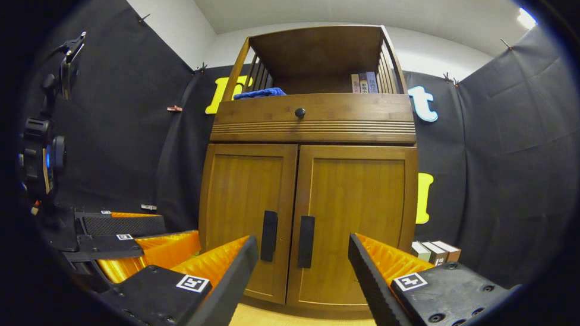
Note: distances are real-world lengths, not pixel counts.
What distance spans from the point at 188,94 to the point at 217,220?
1.048 meters

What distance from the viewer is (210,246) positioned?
0.455 meters

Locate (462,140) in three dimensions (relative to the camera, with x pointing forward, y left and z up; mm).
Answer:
(731, -957, 121)

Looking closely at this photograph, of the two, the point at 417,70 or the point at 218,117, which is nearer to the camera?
the point at 218,117

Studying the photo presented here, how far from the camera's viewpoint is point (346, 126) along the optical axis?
1.359 feet

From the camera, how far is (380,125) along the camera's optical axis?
390 millimetres

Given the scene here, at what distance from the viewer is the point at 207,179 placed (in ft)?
1.593

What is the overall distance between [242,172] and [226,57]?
1.725 metres

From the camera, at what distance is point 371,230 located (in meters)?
0.356

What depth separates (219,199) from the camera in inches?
18.55

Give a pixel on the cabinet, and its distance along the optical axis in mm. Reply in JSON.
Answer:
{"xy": [312, 128], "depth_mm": 437}

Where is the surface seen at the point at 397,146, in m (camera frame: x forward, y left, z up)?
(0.378, -0.242, 0.039)

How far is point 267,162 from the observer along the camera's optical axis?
45.4cm

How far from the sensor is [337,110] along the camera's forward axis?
1.412 ft

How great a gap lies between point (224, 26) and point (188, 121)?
1695 millimetres

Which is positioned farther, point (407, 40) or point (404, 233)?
point (407, 40)

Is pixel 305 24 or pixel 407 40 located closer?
pixel 407 40

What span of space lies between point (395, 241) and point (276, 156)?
0.352 meters
